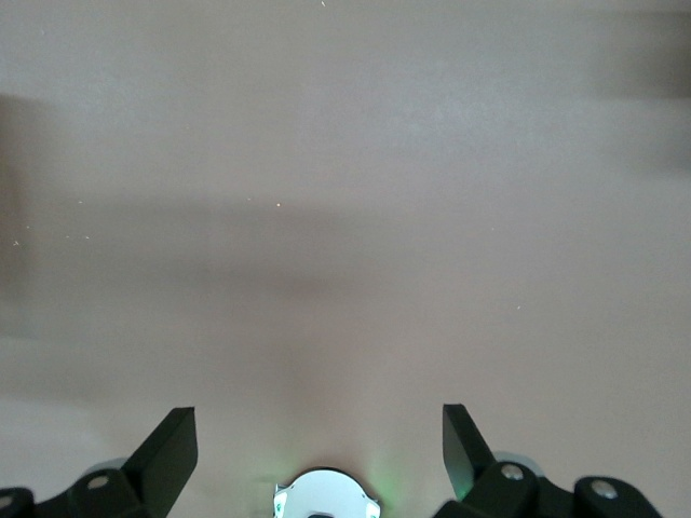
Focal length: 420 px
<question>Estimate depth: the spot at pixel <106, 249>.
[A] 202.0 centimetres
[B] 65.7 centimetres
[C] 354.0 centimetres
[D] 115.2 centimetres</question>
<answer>[B]</answer>
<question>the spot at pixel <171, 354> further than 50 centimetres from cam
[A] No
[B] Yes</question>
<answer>[B]</answer>
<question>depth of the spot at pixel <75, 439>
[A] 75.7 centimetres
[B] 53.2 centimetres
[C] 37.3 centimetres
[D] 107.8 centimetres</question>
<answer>[A]</answer>
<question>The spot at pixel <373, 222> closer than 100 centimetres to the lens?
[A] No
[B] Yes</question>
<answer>[B]</answer>
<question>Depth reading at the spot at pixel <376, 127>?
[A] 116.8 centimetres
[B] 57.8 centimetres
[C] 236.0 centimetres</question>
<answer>[B]</answer>
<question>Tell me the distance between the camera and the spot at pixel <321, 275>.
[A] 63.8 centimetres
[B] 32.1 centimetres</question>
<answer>[A]</answer>
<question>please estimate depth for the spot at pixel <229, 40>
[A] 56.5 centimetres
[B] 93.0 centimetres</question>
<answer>[A]</answer>
